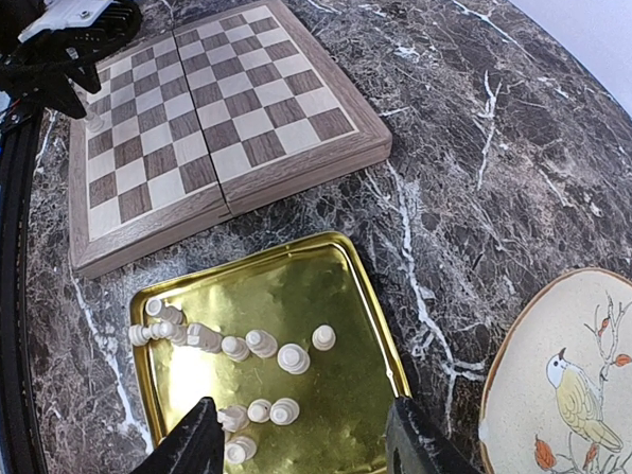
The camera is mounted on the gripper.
Need to know if the surface at (x=116, y=463) is further from the camera than the board located at (x=218, y=93). (yes/no) Answer: No
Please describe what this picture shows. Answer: A checkered wooden game board rests on a dark marbled surface beside a shiny gold tray of white game pieces and a pale object decorated with a bird, with parts of black robotic grippers visible at the edges.
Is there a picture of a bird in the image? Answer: Yes, a bird is depicted on the pale, rounded object at the right.
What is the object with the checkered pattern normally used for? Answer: It is normally used for playing board games such as chess.
